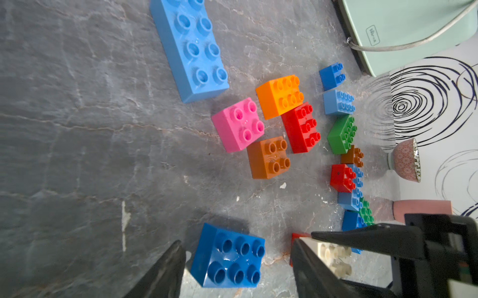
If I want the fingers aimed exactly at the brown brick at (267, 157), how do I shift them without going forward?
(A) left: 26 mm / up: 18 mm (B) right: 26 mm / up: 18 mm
(B)
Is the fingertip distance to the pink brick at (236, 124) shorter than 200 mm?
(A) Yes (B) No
(A)
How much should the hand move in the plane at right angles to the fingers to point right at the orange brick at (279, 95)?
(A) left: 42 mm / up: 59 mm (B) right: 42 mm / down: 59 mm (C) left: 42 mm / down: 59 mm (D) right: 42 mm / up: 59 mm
(D)
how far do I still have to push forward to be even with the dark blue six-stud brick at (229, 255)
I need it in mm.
6 mm.
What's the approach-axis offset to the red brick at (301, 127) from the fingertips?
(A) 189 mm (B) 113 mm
(B)
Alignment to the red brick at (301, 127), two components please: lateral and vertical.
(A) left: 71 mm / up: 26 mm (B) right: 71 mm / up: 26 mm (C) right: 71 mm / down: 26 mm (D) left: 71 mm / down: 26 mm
(B)
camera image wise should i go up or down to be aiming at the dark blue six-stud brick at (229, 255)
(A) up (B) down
(B)
